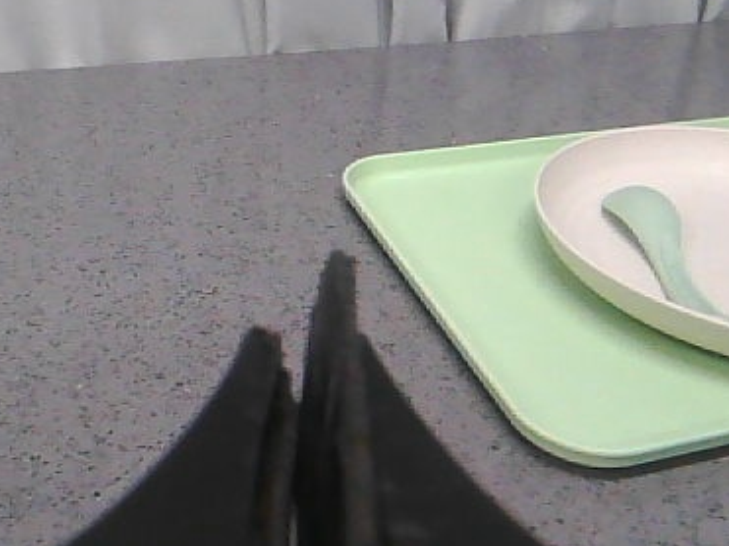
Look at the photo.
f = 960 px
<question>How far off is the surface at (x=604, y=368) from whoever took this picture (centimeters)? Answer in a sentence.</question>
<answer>It's roughly 43 cm from the lens.</answer>
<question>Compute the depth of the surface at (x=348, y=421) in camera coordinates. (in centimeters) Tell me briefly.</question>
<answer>About 10 cm.</answer>
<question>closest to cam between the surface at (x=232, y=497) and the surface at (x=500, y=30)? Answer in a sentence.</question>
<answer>That's the surface at (x=232, y=497).</answer>
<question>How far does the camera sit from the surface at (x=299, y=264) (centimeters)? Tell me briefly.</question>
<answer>49 cm from the camera.</answer>
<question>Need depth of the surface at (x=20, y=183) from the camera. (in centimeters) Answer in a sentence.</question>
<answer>The depth is 56 cm.</answer>
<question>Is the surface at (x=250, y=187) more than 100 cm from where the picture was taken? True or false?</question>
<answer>false</answer>
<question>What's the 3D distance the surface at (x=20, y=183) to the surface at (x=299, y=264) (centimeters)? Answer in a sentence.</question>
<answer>It's about 19 cm.</answer>
